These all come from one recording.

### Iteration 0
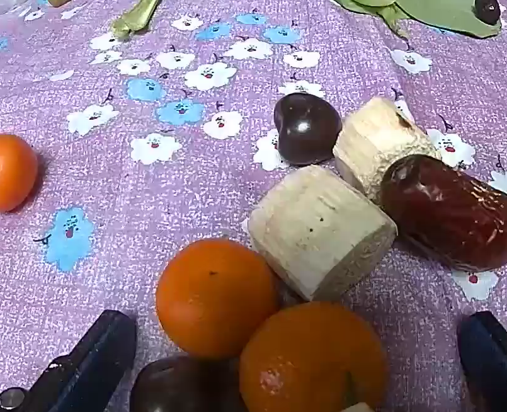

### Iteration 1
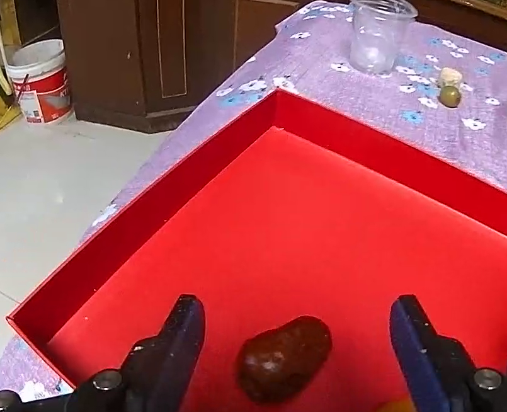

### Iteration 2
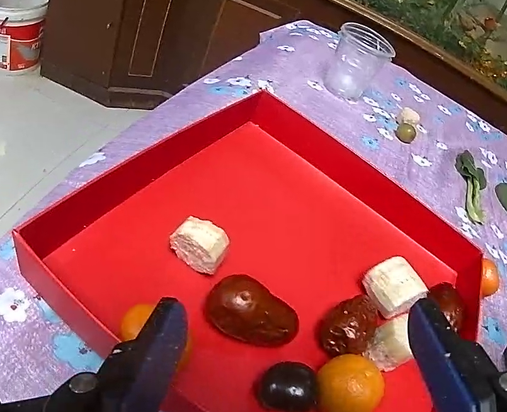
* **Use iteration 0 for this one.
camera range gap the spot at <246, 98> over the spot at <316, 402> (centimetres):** 10.0
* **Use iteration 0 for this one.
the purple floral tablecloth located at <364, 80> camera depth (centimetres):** 17.3
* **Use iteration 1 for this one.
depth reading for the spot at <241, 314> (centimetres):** 18.5
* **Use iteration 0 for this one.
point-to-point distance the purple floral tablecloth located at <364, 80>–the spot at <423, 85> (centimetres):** 3.1
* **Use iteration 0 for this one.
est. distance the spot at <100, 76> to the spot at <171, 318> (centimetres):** 15.5
